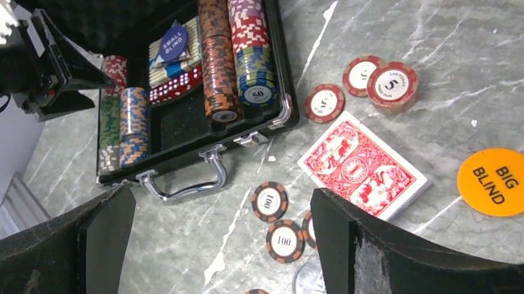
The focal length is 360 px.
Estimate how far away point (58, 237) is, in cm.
8.9
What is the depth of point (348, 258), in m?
0.100
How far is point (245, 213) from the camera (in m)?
0.372
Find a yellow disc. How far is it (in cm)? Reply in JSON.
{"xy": [499, 177], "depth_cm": 25.0}
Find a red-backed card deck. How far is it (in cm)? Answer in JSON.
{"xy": [351, 164], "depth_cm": 30.0}
